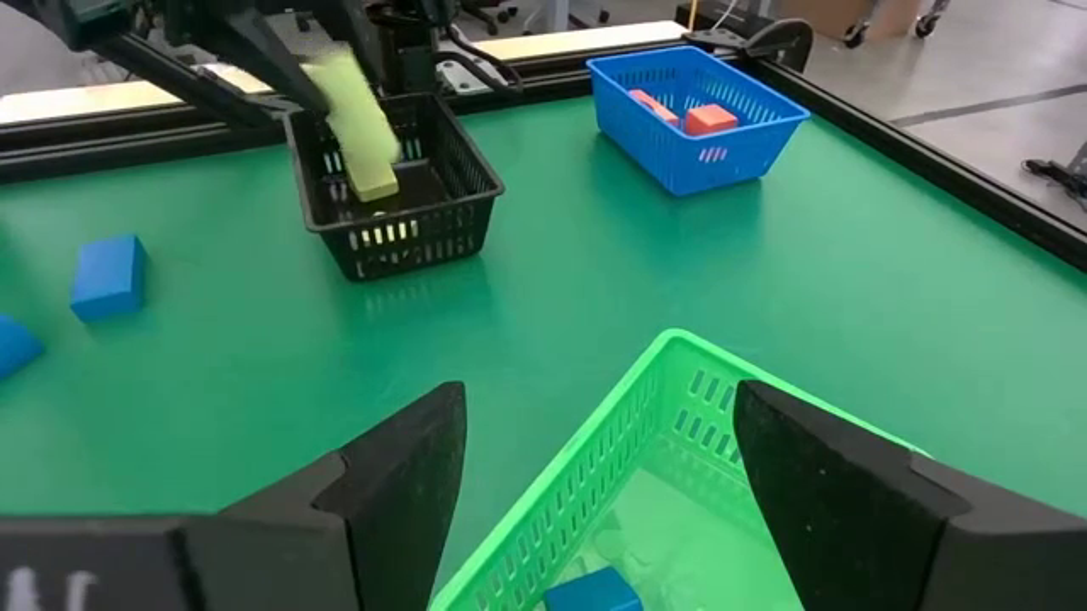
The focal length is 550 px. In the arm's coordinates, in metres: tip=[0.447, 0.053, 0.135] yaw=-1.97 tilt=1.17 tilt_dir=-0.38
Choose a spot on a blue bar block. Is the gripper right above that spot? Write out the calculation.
Blue bar block: at (21, 347)
Going straight down, the gripper lands: below the image
Offset right in the image: about -0.282 m
Offset up in the image: about 0.120 m
Image right, in the arm's axes = (cos(yaw), sin(yaw)) = (cos(-1.97), sin(-1.97)) = (-0.389, -0.921)
Image up, in the arm's axes = (-sin(yaw), cos(yaw)) = (0.921, -0.389)
Move = offset right * image right + offset up * image up = -0.282 * (-0.389, -0.921) + 0.120 * (0.921, -0.389) = (0.220, 0.213) m
Goal = tip + move = (0.447, 0.053) + (0.220, 0.213) = (0.667, 0.266) m
Length of the move = sqrt(0.220^2 + 0.213^2) = 0.306 m
Lined up (within 0.02 m)? 0.306 >= 0.02, so no
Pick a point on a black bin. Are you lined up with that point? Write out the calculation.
Black bin: at (428, 231)
Going straight down, the gripper lands: below the image
Offset right in the image: about -0.082 m
Offset up in the image: about 0.191 m
Image right, in the arm's axes = (cos(yaw), sin(yaw)) = (cos(-1.97), sin(-1.97)) = (-0.389, -0.921)
Image up, in the arm's axes = (-sin(yaw), cos(yaw)) = (0.921, -0.389)
Move = offset right * image right + offset up * image up = -0.082 * (-0.389, -0.921) + 0.191 * (0.921, -0.389) = (0.208, 0.001) m
Goal = tip + move = (0.447, 0.053) + (0.208, 0.001) = (0.655, 0.054) m
Length of the move = sqrt(0.208^2 + 0.001^2) = 0.208 m
Lined up (within 0.02 m)? 0.208 >= 0.02, so no
